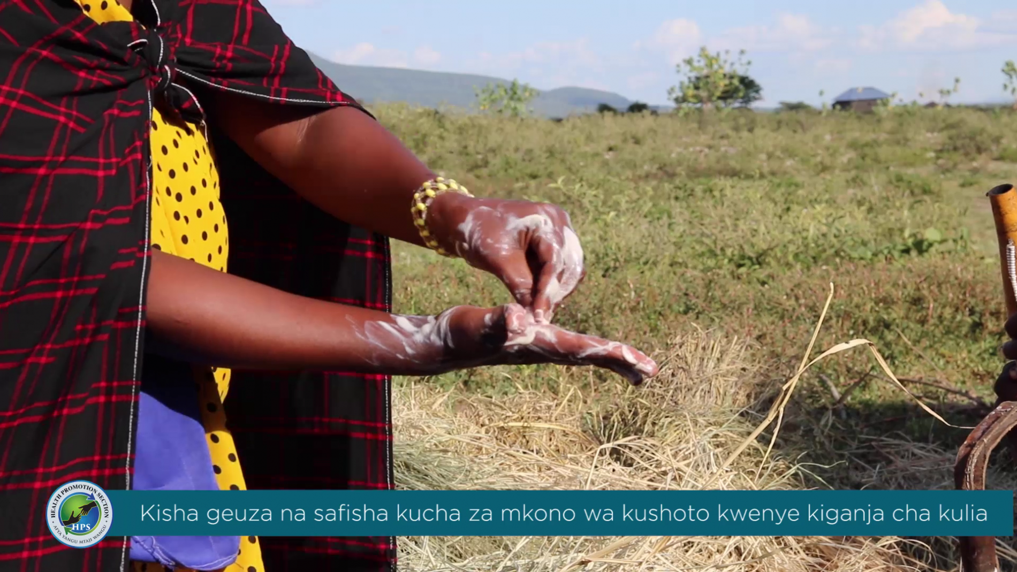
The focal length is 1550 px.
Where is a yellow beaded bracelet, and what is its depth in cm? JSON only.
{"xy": [425, 203], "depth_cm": 130.6}
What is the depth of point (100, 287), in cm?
119.4
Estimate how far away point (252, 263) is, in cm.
151.3
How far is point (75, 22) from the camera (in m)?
1.251
